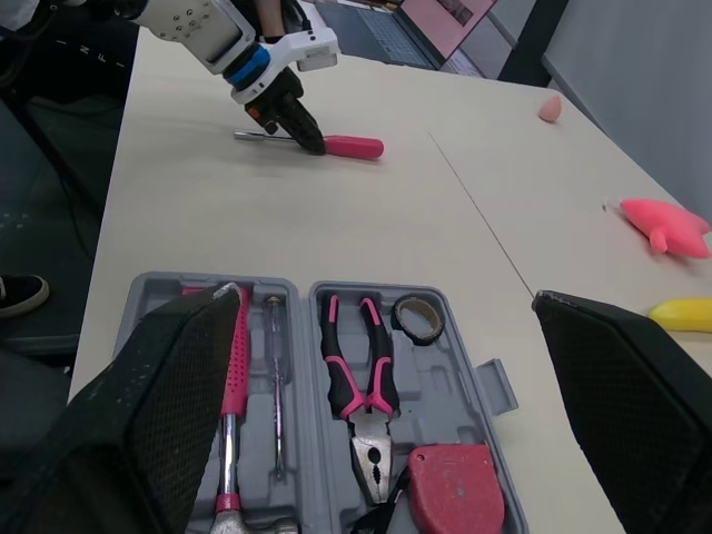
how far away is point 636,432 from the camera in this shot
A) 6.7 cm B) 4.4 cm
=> A
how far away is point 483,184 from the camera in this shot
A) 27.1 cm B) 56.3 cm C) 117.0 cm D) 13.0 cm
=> B
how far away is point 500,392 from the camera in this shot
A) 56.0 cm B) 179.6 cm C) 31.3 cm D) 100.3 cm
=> C
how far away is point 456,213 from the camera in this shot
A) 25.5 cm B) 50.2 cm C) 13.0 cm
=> B
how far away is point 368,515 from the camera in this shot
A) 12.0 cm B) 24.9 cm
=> B
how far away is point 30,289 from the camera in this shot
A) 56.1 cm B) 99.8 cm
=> B
